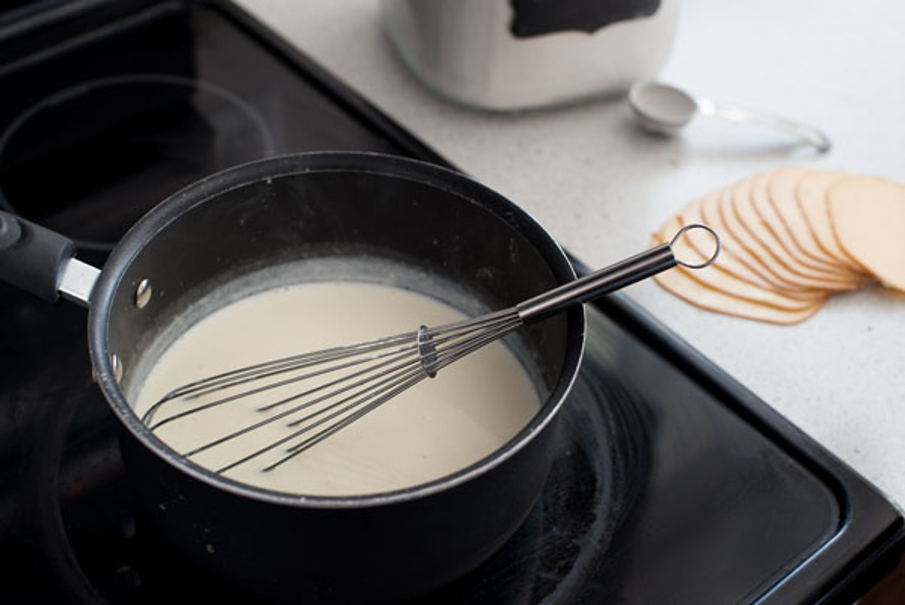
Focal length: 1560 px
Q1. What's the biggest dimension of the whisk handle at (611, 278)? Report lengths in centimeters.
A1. 7.9 centimetres

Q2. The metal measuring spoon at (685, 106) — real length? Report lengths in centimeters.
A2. 10.7 centimetres

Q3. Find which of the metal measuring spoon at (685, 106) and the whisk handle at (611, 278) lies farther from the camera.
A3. the metal measuring spoon

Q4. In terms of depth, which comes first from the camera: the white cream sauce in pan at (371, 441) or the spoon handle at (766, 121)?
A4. the white cream sauce in pan

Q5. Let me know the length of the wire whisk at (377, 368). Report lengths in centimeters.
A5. 24.3 centimetres

